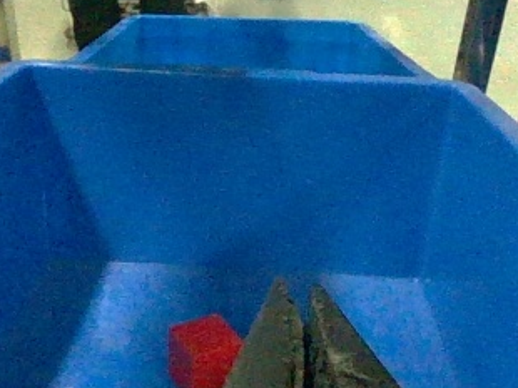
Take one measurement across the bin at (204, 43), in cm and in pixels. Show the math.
Actual size ≈ 33.2 cm
Edges: (98, 41), (395, 49)
Size in pixels = √((395 - 98)² + (49 - 41)²) = 297 px
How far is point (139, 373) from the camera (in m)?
0.442
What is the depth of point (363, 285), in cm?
54.6
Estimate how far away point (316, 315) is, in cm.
9.3
